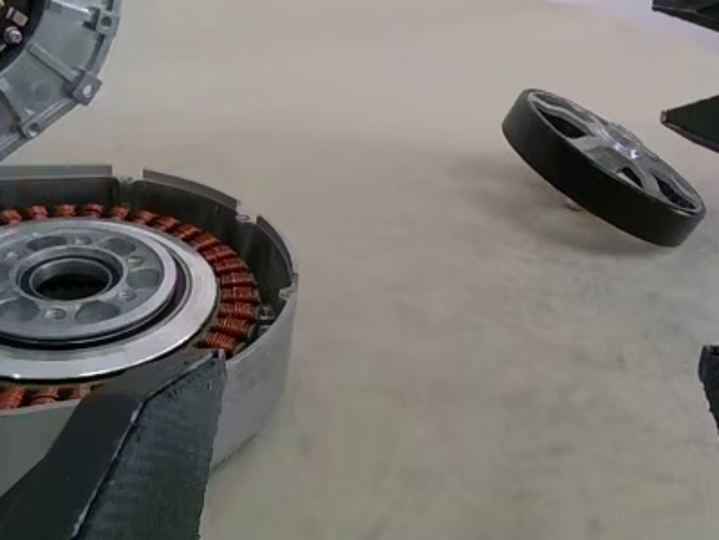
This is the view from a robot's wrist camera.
Of the spot at pixel (224,515) and the spot at pixel (441,450), the camera is closer to the spot at pixel (224,515).
A string stretched from the spot at pixel (174,490) to the spot at pixel (371,260) would measure 13.1 cm.
From the lens, the spot at pixel (391,183) is about 25.5 cm away.
